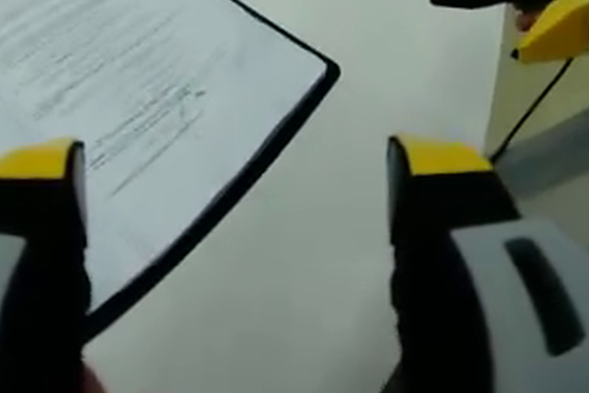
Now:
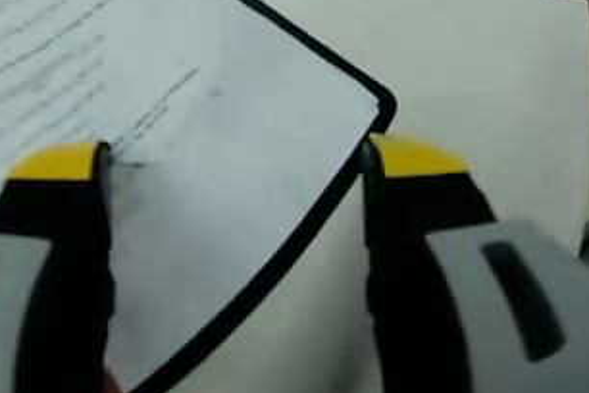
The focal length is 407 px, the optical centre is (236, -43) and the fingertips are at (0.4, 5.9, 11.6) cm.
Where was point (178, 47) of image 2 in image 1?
[214, 40]
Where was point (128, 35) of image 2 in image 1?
[187, 33]
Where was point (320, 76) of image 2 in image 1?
[292, 56]
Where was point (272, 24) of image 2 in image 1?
[268, 27]
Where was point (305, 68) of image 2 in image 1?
[283, 52]
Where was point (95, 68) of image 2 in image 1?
[172, 50]
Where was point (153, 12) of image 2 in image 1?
[200, 21]
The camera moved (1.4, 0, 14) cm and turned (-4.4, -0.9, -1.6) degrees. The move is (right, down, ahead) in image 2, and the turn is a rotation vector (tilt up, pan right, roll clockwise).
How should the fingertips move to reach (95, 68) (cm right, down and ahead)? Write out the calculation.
In image 1: (172, 50)
Lens distortion: too large to triangulate
Estimated depth ≈ 14.5 cm
Right of the camera ≈ -5.4 cm
Down from the camera ≈ 4.2 cm
From the fingertips = (right, down, depth) - fingertips = (-5.4, 4.2, 14.5) - (0.4, 5.9, 11.6) = (-5.8, -1.7, 2.9) cm
Between the fingers? no
